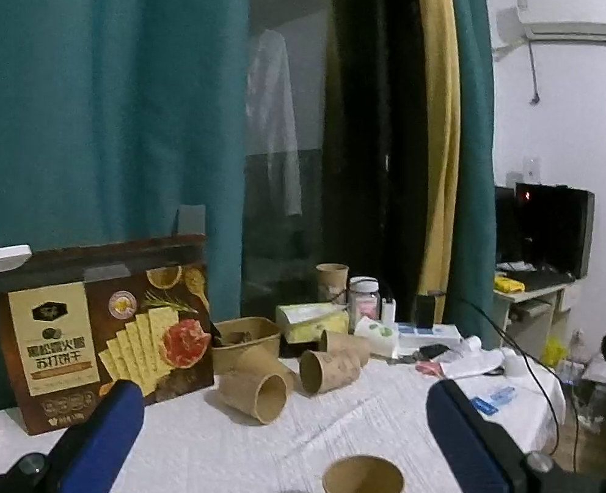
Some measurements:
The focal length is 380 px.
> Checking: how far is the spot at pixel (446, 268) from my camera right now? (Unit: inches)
Around 48.6 in.
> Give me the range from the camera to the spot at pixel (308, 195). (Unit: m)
Around 1.583 m.
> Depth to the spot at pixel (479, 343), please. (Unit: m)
I'd estimate 0.700 m.
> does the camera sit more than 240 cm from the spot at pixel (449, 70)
no
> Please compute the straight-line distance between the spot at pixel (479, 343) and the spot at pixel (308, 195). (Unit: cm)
roughly 103.3 cm
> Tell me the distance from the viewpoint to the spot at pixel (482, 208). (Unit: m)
It's roughly 1.163 m from the lens.
